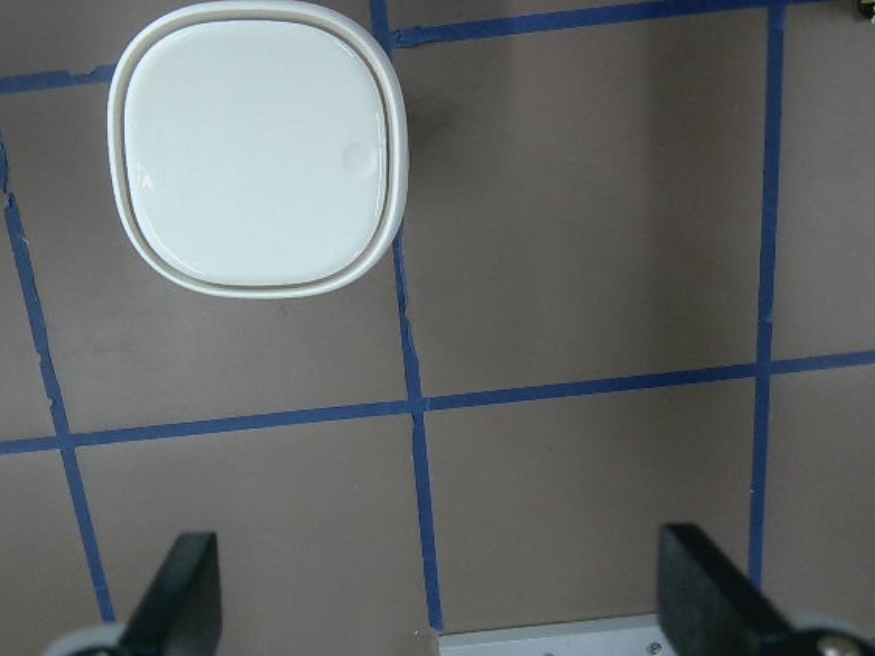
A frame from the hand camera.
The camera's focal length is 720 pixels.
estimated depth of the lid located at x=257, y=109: 30.7 cm
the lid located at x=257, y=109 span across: 12.9 cm
